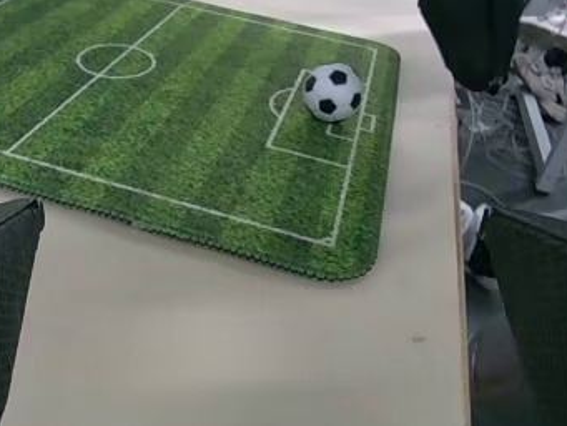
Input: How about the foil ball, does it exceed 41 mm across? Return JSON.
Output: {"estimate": null}
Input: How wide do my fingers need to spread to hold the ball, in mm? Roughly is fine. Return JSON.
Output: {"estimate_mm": 22}
